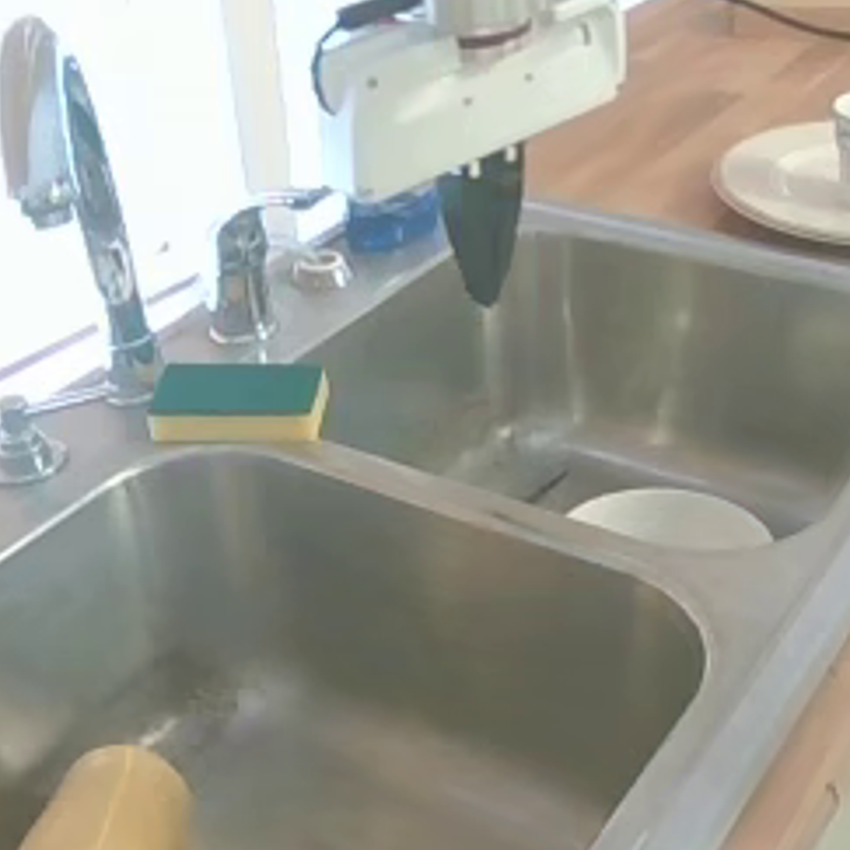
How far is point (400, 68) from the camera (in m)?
0.687
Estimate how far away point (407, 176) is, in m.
0.719
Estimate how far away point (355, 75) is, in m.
0.672
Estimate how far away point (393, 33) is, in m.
0.693
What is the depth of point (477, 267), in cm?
79.8
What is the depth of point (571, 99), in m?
0.778
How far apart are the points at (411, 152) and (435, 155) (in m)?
0.017
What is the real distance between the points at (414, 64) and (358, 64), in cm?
3.3
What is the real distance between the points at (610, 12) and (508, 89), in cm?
7.7
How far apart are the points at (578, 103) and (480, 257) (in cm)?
10.3
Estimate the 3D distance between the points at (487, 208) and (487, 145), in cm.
4.1
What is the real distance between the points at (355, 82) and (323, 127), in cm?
3.4
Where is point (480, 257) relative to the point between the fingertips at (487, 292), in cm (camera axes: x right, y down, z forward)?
-0.4, -1.6, -3.2
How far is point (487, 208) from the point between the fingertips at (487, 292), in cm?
6.1
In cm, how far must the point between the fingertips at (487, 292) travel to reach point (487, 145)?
10.2
